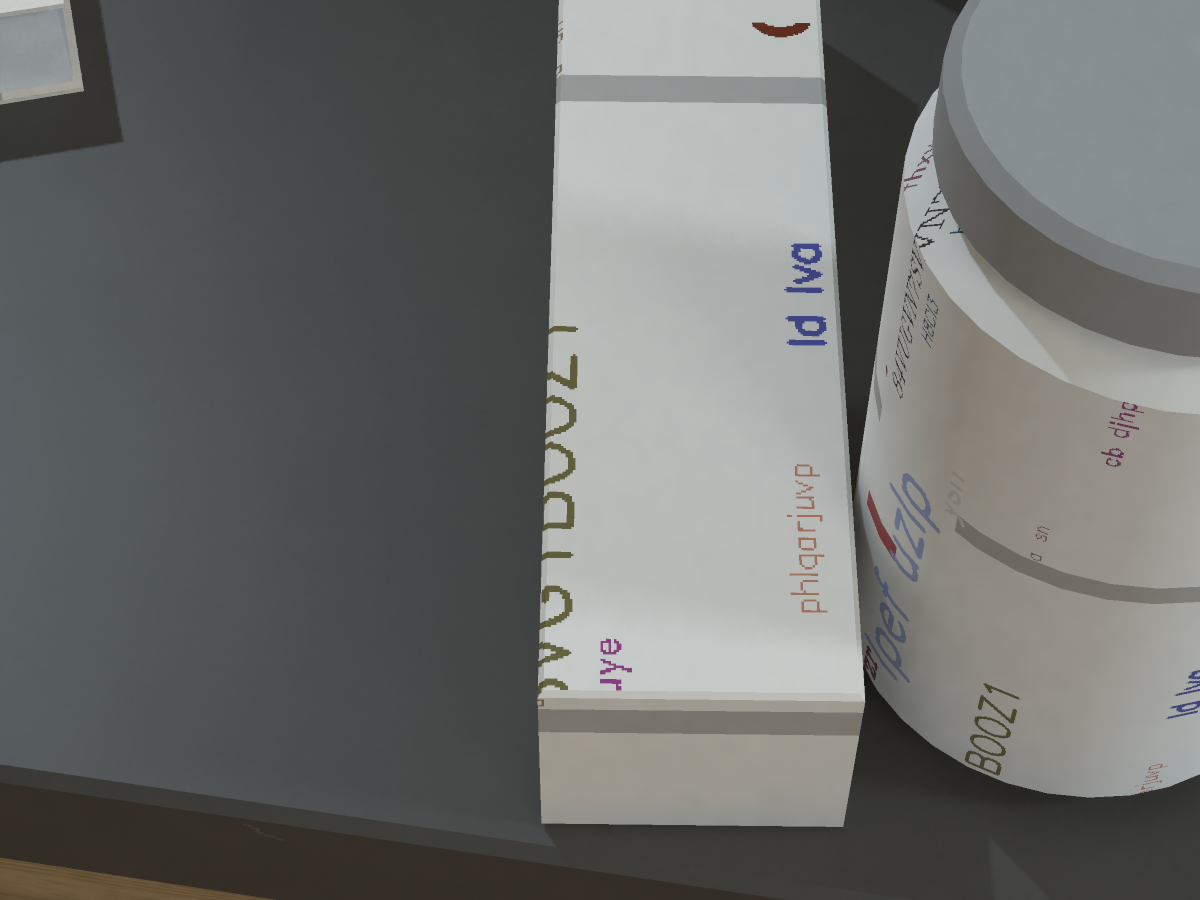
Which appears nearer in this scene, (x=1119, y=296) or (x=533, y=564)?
(x=1119, y=296)

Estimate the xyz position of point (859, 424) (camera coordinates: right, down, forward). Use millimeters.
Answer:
(44, -4, 406)

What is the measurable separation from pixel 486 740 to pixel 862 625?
0.060 m

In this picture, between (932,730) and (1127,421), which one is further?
(932,730)

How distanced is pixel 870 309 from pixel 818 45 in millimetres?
47

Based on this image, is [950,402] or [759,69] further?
[759,69]

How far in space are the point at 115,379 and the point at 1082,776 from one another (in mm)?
175

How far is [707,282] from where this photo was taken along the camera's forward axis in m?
0.376

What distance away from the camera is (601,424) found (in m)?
0.359

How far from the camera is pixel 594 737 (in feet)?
1.113

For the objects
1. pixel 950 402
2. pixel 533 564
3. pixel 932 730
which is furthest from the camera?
pixel 533 564

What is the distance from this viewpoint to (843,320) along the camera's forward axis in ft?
1.378

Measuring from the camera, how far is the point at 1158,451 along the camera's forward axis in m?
0.290

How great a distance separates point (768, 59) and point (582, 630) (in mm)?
118

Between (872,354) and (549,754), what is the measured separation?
10.8 cm

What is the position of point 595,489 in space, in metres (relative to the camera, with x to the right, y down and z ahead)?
(-0.001, 0.006, 0.351)

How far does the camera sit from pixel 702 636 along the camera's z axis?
33.6 centimetres

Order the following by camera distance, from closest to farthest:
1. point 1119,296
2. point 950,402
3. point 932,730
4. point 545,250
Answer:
point 1119,296 < point 950,402 < point 932,730 < point 545,250

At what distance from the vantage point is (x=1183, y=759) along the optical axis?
0.352 metres

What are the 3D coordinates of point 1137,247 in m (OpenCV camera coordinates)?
(0.061, -0.023, 0.273)

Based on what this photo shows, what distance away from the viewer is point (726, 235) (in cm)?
38.2

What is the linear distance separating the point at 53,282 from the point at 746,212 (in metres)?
0.126

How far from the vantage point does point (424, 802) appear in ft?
1.189
